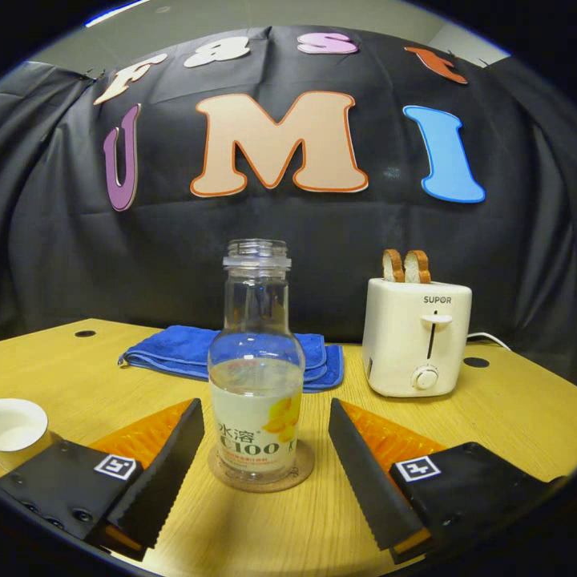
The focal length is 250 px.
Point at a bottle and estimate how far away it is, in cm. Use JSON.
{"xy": [256, 357], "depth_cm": 12.7}
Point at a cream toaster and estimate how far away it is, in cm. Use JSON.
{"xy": [417, 311], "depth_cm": 25.4}
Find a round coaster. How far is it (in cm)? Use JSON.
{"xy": [299, 474], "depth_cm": 15.9}
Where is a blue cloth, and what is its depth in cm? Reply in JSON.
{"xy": [171, 353], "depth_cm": 39.1}
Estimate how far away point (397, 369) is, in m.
0.268
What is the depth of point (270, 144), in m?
0.450
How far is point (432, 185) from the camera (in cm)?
40.2
